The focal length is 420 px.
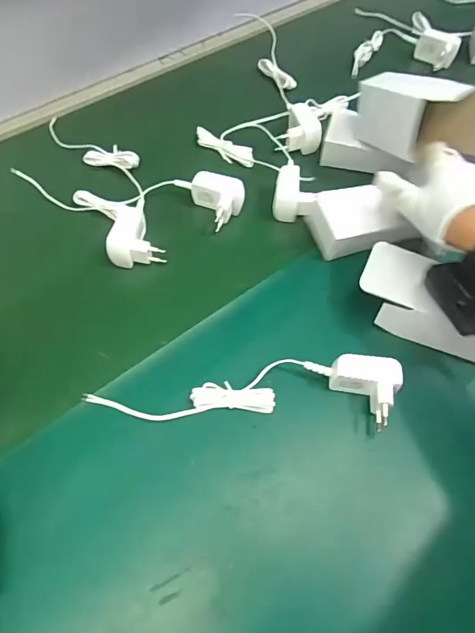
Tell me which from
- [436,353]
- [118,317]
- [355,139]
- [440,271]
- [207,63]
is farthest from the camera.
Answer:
[207,63]

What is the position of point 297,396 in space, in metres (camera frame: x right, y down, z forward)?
(0.057, 0.076, 0.398)

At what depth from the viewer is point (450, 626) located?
31.3cm

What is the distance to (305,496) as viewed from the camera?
0.360 metres

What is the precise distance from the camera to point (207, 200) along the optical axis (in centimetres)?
50.7

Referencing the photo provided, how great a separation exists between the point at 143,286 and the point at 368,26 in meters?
0.659

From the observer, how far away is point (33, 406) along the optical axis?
414mm

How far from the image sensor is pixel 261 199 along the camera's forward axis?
532 mm

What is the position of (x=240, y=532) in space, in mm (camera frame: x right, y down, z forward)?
(2, 177, 346)

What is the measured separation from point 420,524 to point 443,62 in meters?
0.676

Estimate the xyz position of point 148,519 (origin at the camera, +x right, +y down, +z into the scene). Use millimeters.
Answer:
(-74, 169, 352)

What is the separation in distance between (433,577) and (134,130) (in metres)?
0.810

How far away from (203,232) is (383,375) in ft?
0.843

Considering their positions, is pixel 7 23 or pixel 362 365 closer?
pixel 362 365

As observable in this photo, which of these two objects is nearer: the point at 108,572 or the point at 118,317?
the point at 108,572

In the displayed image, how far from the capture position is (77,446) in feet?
1.200

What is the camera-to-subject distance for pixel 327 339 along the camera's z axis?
1.413 ft

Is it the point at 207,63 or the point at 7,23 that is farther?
the point at 207,63

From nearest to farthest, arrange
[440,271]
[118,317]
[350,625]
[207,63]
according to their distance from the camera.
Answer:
[350,625] < [440,271] < [118,317] < [207,63]

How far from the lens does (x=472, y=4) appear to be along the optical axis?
0.789 metres

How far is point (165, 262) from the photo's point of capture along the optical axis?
18.71 inches

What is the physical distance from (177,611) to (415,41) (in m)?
0.836

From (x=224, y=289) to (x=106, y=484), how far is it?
235 millimetres
